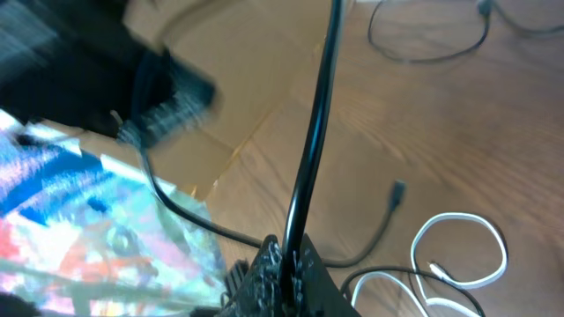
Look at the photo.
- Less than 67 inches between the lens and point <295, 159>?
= Yes.
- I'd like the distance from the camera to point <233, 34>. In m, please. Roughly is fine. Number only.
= 0.79
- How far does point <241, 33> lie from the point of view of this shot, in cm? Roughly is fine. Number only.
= 79
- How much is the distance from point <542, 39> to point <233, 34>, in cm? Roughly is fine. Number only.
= 66
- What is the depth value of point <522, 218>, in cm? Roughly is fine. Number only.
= 34
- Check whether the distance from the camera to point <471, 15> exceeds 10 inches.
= Yes.
